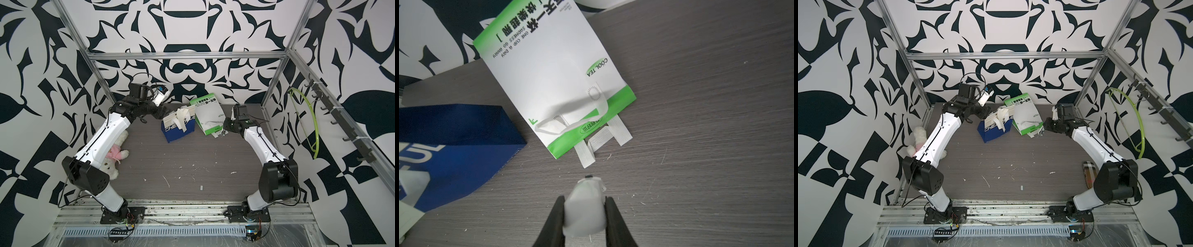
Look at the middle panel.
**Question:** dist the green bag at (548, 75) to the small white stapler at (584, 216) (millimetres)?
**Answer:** 234 mm

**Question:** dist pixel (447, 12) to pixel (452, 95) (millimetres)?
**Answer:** 225 mm

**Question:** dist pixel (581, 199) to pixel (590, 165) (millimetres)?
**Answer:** 182 mm

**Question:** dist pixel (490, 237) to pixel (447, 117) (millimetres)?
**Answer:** 265 mm

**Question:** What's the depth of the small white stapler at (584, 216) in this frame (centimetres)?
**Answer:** 7.5 cm

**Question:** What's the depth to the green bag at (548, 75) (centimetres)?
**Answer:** 25.5 cm

